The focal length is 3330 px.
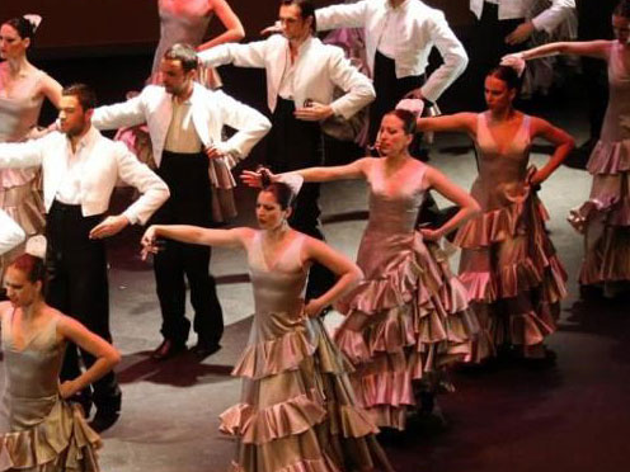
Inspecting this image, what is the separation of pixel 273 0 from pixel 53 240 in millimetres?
10791

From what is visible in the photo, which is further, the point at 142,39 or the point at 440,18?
the point at 142,39

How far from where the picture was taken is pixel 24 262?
10.6 metres

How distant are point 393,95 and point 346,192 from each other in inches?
74.8

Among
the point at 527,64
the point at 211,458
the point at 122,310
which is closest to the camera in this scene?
the point at 211,458

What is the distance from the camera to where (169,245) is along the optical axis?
14.1 meters

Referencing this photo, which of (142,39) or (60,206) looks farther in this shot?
(142,39)

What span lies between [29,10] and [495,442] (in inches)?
419

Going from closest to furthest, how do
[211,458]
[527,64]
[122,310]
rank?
1. [211,458]
2. [122,310]
3. [527,64]

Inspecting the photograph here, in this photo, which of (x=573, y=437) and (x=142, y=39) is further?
(x=142, y=39)

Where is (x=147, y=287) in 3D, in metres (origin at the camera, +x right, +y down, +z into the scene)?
(-0.79, 0.24, 15.69)

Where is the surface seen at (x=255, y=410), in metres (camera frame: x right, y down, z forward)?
(-0.20, 0.60, 11.54)

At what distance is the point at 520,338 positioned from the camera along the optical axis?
1387cm

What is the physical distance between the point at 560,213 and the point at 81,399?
14.8 ft

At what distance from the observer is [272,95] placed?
1503 cm

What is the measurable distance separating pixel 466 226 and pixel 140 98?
4.91 feet

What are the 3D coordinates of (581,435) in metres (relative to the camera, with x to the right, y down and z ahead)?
(1.01, 0.76, 12.72)

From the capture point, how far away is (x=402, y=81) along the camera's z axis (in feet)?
52.3

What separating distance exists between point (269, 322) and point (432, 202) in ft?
16.3

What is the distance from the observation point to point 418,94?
50.7 ft

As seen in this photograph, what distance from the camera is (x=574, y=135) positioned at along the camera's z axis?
1917 cm

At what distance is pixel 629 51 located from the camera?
15.0 meters

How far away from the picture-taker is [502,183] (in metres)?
13.9
